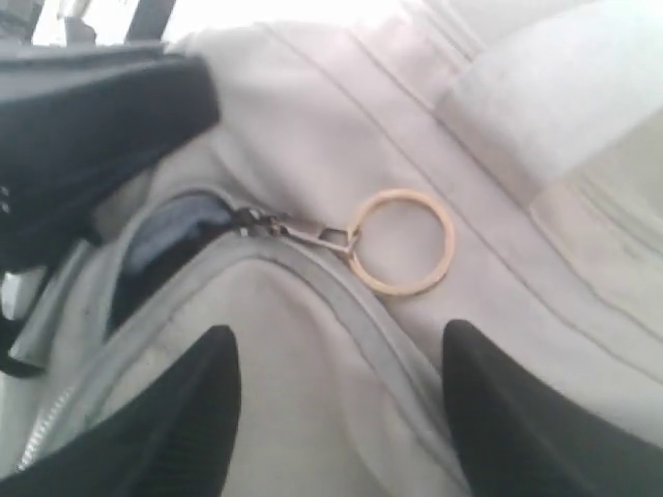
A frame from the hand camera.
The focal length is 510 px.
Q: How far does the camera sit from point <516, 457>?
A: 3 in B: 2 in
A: A: 3 in
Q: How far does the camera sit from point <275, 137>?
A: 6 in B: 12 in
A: A: 6 in
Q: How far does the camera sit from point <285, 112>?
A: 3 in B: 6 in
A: B: 6 in
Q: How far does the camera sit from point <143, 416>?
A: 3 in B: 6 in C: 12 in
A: A: 3 in
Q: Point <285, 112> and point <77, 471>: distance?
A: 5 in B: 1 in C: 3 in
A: A: 5 in
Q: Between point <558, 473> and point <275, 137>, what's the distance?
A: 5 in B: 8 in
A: A: 5 in
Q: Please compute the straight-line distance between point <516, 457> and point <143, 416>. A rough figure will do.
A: 2 in.
